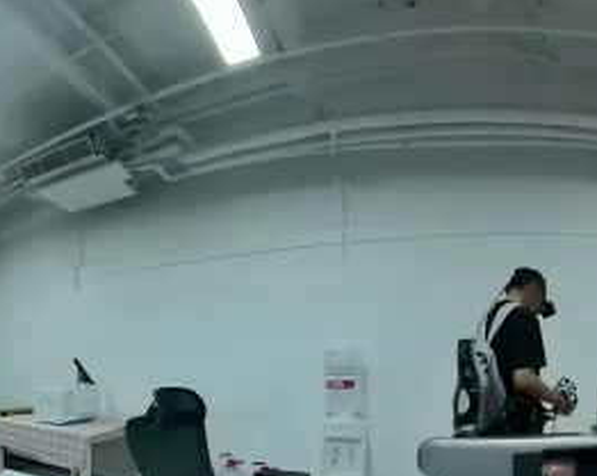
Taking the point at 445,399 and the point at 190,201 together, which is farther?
the point at 190,201

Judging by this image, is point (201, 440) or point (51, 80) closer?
point (201, 440)

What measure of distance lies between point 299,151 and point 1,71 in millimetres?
2329

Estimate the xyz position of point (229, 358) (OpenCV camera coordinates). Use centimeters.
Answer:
(-50.9, 93.2, 256.6)

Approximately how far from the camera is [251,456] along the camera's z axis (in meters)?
2.252

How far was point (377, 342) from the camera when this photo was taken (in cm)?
251.6

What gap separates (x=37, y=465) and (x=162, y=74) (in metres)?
3.982

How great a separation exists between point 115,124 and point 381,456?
130.24 inches

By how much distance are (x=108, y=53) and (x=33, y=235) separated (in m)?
2.446

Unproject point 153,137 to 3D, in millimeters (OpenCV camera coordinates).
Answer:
(-1095, -863, 2699)

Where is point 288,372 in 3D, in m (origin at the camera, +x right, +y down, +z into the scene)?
(-0.036, 0.980, 2.487)

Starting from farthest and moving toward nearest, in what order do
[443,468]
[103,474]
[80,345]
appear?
[80,345]
[103,474]
[443,468]

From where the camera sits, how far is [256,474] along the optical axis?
123.1 centimetres

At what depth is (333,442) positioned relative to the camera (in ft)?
6.719

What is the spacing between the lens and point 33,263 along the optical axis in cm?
318.1

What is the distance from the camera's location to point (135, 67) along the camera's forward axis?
8.279 ft

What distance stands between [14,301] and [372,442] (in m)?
3.978

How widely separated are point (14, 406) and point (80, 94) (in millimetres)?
3165

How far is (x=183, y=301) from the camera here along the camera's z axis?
2793 millimetres

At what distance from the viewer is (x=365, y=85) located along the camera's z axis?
9.631 feet

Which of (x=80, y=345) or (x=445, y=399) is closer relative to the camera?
(x=445, y=399)

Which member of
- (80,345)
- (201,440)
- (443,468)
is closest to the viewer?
(443,468)

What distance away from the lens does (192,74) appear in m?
2.721
